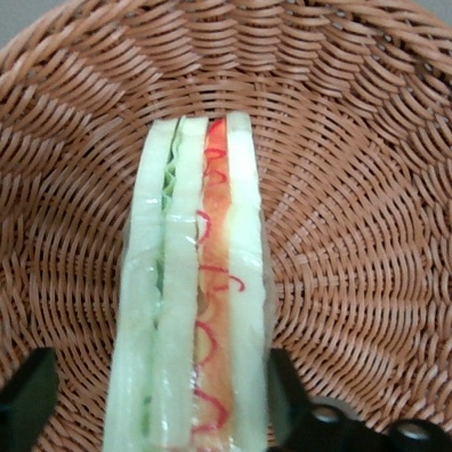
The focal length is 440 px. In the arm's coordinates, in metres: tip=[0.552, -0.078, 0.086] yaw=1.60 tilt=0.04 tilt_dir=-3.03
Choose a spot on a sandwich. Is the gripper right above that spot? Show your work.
Sandwich: at (192, 306)
Where the gripper would land: (164, 362)
Gap right in the picture ≈ 0.011 m
Gap up in the picture ≈ 0.027 m
Picture right, in the arm's axes = (cos(yaw), sin(yaw)) = (cos(1.60), sin(1.60)) = (-0.029, 1.000)
Picture up, in the arm's axes = (-sin(yaw), cos(yaw)) = (-1.000, -0.029)
Move = gap right * picture right + gap up * picture up = 0.011 * (-0.029, 1.000) + 0.027 * (-1.000, -0.029) = (-0.027, 0.010) m
Goal = tip + move = (0.552, -0.078) + (-0.027, 0.010) = (0.525, -0.068) m
Distance to move = sqrt((-0.027)^2 + 0.010^2) = 0.029 m
Lined up (within 0.02 m)? 0.029 >= 0.02, so no
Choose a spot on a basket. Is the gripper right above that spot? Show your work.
Basket: at (377, 146)
Where the gripper would land: (164, 362)
Gap right in the picture ≈ 0.103 m
Gap up in the picture ≈ 0.080 m
Picture right, in the arm's axes = (cos(yaw), sin(yaw)) = (cos(1.60), sin(1.60)) = (-0.029, 1.000)
Picture up, in the arm's axes = (-sin(yaw), cos(yaw)) = (-1.000, -0.029)
Move = gap right * picture right + gap up * picture up = 0.103 * (-0.029, 1.000) + 0.080 * (-1.000, -0.029) = (-0.083, 0.101) m
Goal = tip + move = (0.552, -0.078) + (-0.083, 0.101) = (0.469, 0.023) m
Distance to move = sqrt((-0.083)^2 + 0.101^2) = 0.131 m
Lined up (within 0.02 m)? 0.131 >= 0.02, so no
